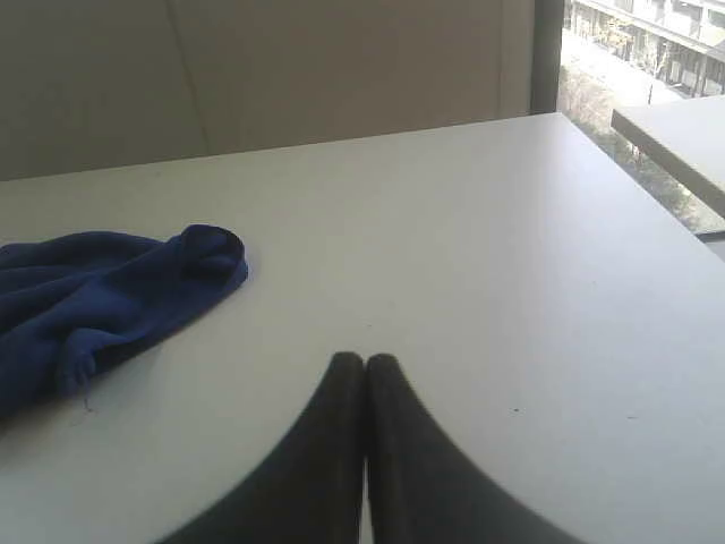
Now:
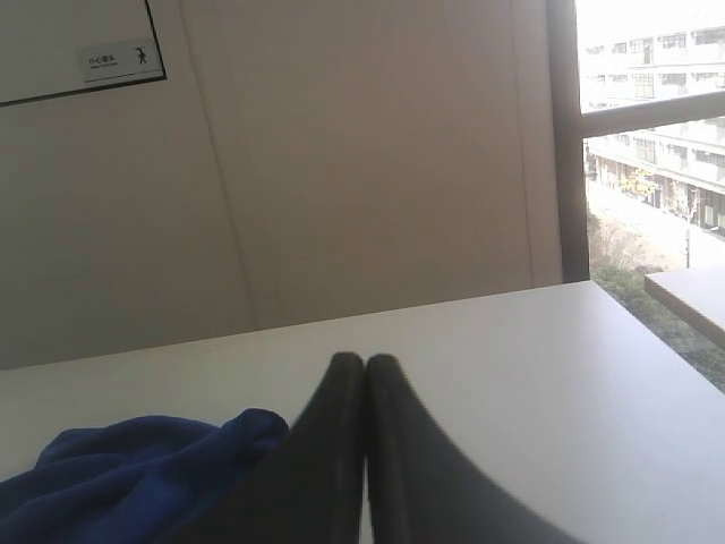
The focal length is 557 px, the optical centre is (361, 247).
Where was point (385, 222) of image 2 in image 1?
[349, 47]
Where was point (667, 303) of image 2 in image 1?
[633, 138]
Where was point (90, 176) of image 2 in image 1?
out of view
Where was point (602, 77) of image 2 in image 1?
out of view
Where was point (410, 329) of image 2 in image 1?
[371, 158]
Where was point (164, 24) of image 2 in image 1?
out of view
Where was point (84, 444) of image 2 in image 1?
[22, 258]
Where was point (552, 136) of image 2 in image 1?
out of view
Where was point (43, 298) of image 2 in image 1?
out of view
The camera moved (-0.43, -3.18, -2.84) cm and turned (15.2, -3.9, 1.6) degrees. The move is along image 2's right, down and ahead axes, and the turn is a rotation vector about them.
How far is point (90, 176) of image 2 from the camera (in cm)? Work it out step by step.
Same point in image 1: out of view, so can't triangulate
Estimated depth ≈ 96.7 cm
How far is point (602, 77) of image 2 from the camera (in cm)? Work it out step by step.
Same point in image 1: out of view, so can't triangulate
Estimated depth ≈ 103.9 cm
